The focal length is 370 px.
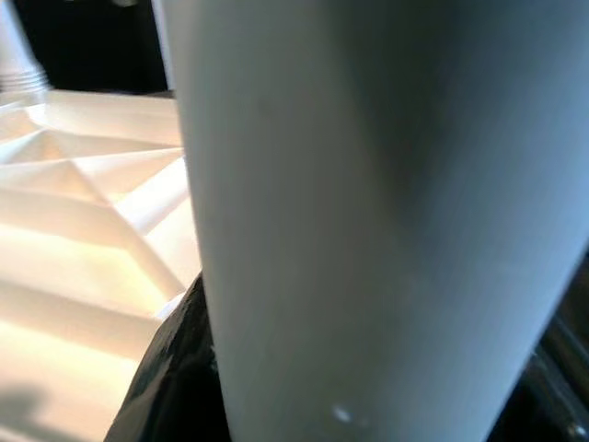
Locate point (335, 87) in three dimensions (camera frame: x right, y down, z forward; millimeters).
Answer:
(5, -15, 44)

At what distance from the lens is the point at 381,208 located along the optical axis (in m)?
0.043

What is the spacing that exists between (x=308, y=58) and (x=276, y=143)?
13mm

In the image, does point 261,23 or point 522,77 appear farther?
point 261,23

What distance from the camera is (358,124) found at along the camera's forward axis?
0.140ft

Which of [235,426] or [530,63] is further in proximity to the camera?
[235,426]

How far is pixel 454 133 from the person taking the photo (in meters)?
0.040

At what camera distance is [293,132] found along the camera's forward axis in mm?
50

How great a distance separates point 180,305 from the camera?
71 millimetres

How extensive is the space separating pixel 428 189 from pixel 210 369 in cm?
4.4

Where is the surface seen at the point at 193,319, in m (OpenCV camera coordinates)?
(-0.018, 0.018, 0.066)

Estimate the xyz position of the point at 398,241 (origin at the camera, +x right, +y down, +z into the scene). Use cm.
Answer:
(1.3, 0.3, 4.6)

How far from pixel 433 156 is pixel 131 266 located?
163 millimetres

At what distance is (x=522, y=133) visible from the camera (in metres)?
0.041

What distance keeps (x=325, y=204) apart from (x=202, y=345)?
3.4 centimetres

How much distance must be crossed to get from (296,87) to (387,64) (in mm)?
14

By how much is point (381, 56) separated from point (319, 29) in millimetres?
10

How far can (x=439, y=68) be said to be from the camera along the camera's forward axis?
0.039 metres

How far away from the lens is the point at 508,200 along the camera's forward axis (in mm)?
45

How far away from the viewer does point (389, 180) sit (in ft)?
0.139

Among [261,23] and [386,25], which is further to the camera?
[261,23]
